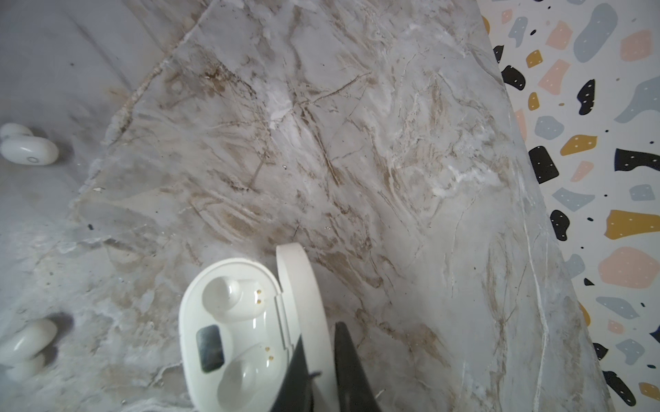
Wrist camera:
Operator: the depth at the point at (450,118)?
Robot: 12.5 in
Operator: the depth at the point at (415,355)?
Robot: 9.0 in
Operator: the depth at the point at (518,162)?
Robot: 14.6 in
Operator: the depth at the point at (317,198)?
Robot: 8.4 in
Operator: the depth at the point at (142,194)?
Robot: 6.3 in
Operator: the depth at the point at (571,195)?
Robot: 14.7 in
